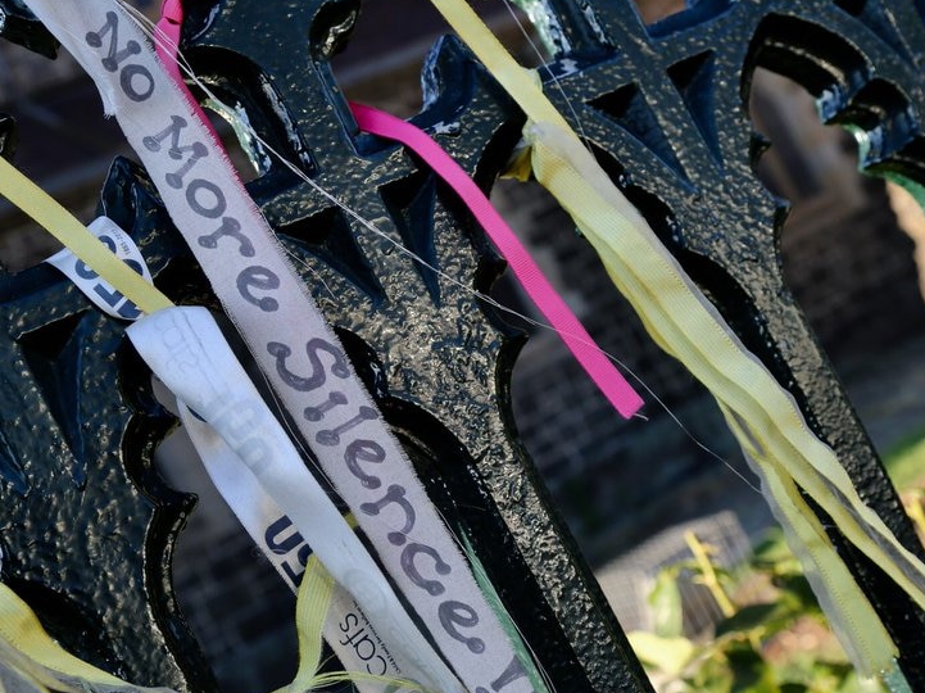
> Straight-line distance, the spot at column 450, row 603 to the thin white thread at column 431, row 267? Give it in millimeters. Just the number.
111
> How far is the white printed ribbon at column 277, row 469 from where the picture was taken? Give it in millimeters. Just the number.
513
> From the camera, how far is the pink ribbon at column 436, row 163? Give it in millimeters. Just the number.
570
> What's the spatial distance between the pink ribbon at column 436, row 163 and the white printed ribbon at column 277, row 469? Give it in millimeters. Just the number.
124
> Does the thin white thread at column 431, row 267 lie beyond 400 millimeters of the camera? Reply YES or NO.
YES.
